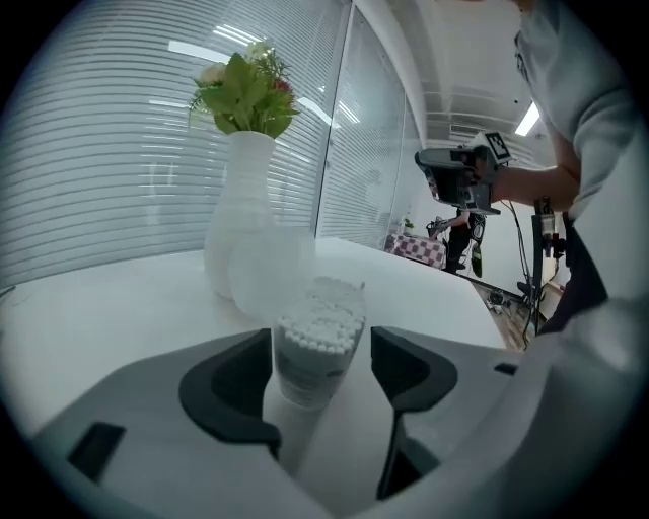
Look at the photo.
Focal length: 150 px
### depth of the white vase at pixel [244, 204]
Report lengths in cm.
15.5

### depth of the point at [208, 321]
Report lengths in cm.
14.0

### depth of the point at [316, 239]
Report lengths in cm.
63.4

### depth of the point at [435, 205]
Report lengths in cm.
279.3

